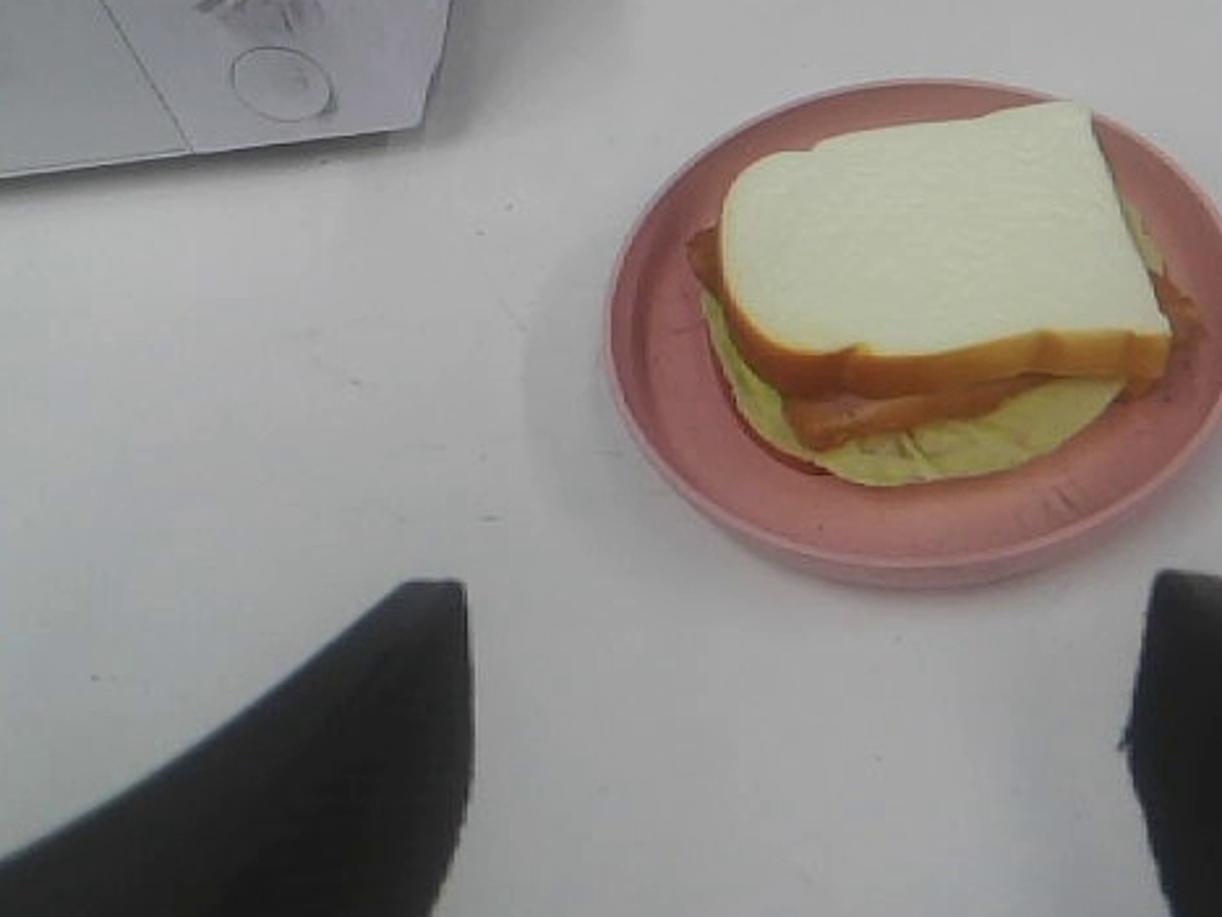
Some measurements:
**Question:** If a vertical line is drawn on the image halfway between the sandwich and the round button at <283, 82>, is the sandwich to its right or left?
**Answer:** Right

**Question:** If the sandwich slid into the round button at <283, 82>, which way would the round button at <283, 82> get knocked from the camera's view, left or right?
**Answer:** Left

**Question:** Which should you avoid if you want the larger object, the sandwich or the round button at <283, 82>?
**Answer:** The round button

**Question:** Placing ten identical items end to end, which would make the shorter row: ten of the sandwich or the round button at <283, 82>?
**Answer:** The round button

